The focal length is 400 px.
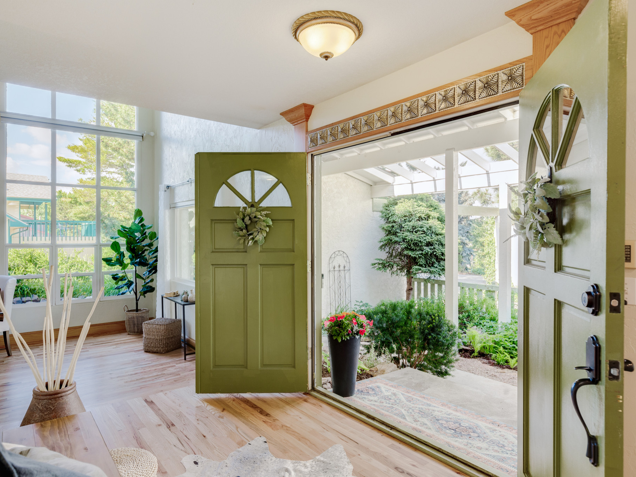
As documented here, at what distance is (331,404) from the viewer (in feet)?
9.96

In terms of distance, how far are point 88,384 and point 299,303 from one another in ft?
7.93

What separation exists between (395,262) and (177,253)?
355cm

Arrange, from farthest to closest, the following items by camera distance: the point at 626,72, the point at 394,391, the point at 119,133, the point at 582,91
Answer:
the point at 119,133 > the point at 394,391 > the point at 582,91 > the point at 626,72

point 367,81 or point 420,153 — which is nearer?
point 367,81

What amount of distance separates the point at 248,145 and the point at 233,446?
289cm

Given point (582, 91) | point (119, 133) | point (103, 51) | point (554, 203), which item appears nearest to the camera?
point (582, 91)

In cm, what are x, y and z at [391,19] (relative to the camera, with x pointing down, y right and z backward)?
(-112, 37, -204)

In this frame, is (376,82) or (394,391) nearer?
(376,82)

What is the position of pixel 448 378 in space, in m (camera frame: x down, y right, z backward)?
(1.51, 1.40, -4.35)

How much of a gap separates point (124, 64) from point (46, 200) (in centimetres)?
408

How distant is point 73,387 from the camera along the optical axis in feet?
8.37

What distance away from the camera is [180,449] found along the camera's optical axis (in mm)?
2372

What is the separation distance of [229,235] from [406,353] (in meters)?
2.62

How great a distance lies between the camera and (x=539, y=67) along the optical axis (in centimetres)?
188

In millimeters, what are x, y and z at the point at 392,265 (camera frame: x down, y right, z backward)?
(471, 1277, -6876)

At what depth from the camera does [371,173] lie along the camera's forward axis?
268 inches

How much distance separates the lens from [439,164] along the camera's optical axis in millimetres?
6069

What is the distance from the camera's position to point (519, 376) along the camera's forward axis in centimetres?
188

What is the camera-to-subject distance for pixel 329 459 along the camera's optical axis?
2.26 m

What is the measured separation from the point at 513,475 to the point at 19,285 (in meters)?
6.10

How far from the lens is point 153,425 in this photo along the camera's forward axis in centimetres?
266
